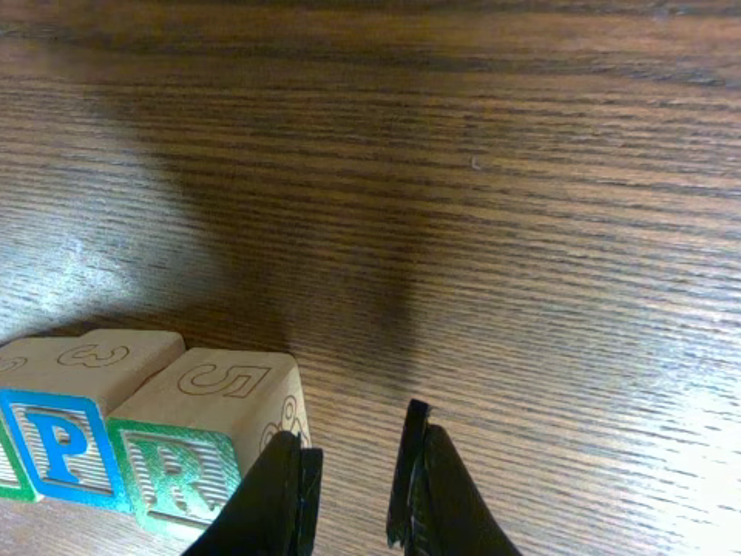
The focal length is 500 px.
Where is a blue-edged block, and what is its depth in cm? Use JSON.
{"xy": [54, 419], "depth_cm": 10.6}
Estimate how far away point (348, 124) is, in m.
0.094
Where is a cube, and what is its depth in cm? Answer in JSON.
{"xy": [192, 430], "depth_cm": 9.3}
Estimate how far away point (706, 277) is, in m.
0.083
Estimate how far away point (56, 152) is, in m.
0.120
